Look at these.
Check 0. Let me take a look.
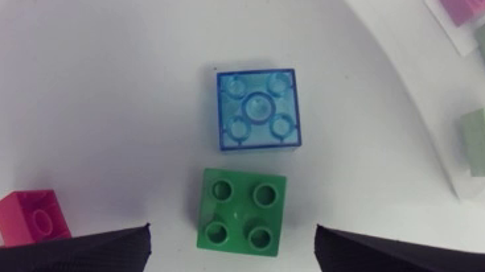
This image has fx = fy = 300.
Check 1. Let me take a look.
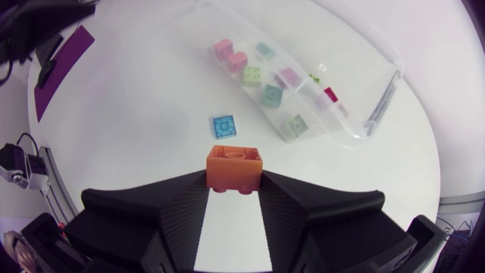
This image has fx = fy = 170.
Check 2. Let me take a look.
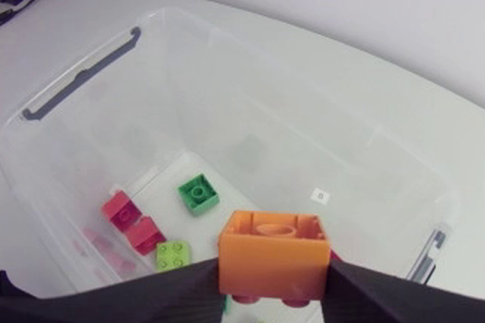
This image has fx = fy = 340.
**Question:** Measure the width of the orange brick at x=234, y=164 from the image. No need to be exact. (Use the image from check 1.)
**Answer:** around 3 cm

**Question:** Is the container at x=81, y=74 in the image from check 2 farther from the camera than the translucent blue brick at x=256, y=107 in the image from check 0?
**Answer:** yes

